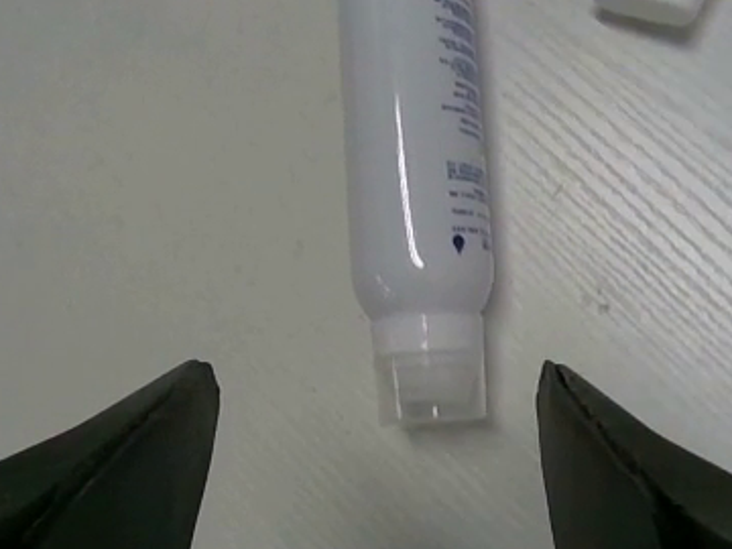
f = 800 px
what depth is the white table located at [66, 202] at About 0.327 meters.
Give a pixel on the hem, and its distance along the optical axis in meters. Not in frame.
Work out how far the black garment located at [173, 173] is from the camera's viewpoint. Black garment not found.
